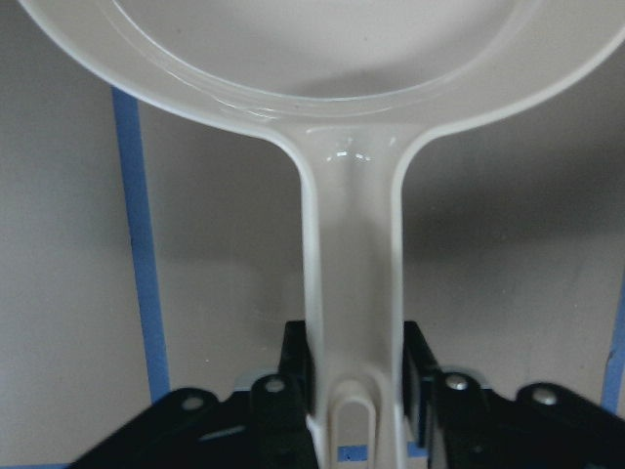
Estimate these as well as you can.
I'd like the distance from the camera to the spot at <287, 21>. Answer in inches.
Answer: About 6.4 in.
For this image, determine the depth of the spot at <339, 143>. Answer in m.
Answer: 0.143 m, roughly.
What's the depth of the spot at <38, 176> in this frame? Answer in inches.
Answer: It's roughly 7.7 in from the lens.
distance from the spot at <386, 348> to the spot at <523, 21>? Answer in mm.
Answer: My estimate is 124 mm.
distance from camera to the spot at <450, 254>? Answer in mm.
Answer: 215 mm from the camera.
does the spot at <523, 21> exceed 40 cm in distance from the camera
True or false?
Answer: false
